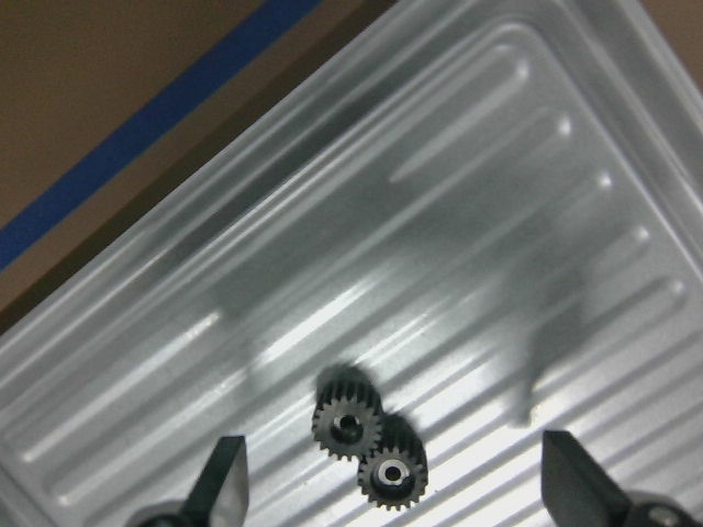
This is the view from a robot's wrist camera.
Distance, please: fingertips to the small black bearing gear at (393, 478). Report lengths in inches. 0.4 inches
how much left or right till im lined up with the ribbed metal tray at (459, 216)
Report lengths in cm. right by 1.9 centimeters
